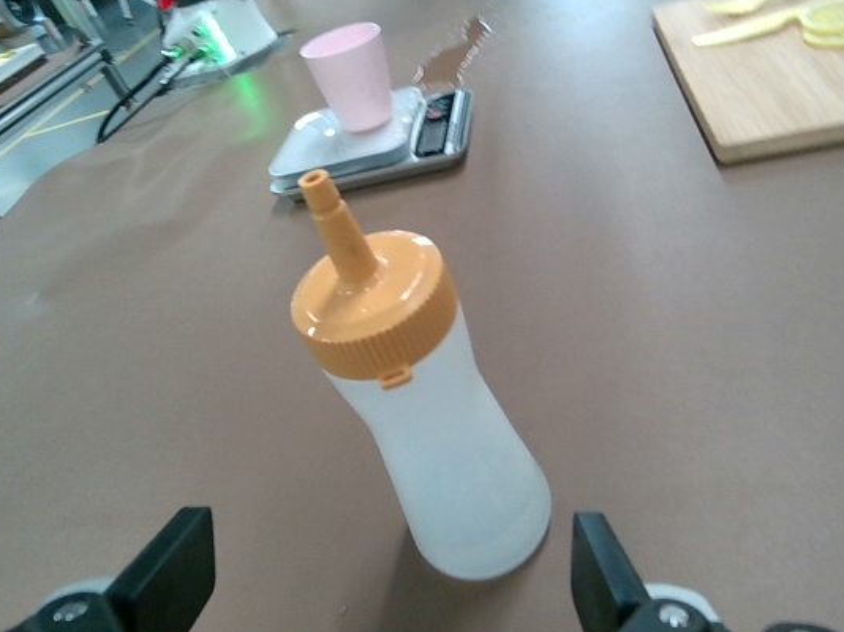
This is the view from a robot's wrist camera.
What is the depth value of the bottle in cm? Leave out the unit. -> 18.3
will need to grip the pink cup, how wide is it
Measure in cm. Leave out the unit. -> 6.7
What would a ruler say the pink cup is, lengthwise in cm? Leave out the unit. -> 10.1
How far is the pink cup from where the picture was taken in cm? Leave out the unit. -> 54.8
